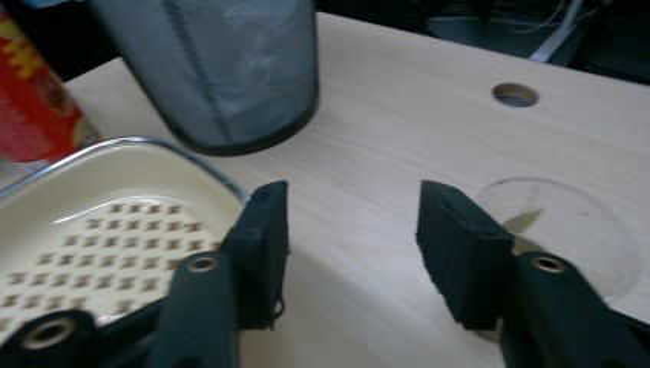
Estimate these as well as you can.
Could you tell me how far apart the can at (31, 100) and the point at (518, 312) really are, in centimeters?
about 31.5 cm
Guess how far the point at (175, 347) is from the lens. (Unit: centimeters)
about 4.8 cm
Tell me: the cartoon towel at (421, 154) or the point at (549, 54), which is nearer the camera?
This image doesn't seem to have a cartoon towel in it.
